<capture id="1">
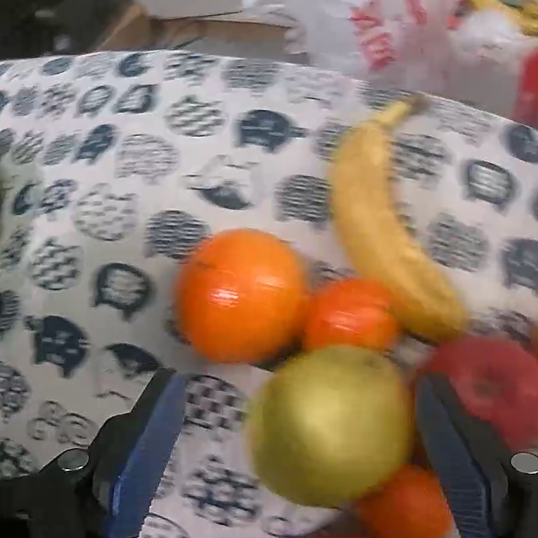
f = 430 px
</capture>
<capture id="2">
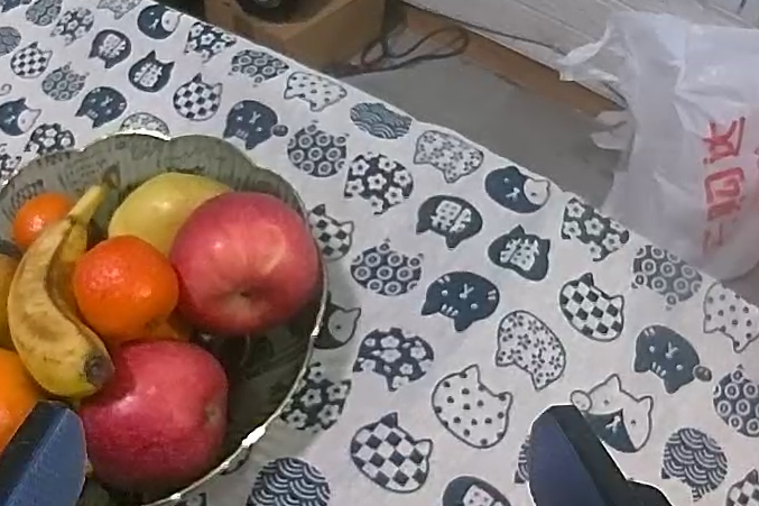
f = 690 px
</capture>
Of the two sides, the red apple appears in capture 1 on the right.
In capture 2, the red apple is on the left.
